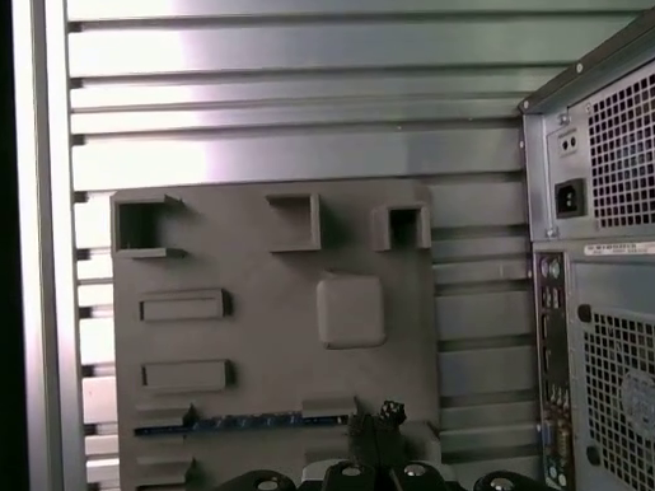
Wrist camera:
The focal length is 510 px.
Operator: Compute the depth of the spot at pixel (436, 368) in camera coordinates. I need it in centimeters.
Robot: In camera coordinates, the spot at pixel (436, 368) has a depth of 35.5 centimeters.
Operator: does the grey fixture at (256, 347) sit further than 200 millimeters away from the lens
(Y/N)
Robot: Y.
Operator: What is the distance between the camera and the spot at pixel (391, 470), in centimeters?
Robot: The camera is separated from the spot at pixel (391, 470) by 12.4 centimeters.
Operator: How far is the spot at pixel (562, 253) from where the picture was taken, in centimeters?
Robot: Seen from the camera, the spot at pixel (562, 253) lies at a depth of 30.8 centimeters.
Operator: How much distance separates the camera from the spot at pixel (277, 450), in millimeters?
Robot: The spot at pixel (277, 450) appears at a camera distance of 344 millimeters.
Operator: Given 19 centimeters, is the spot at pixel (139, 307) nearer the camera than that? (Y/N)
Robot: N.
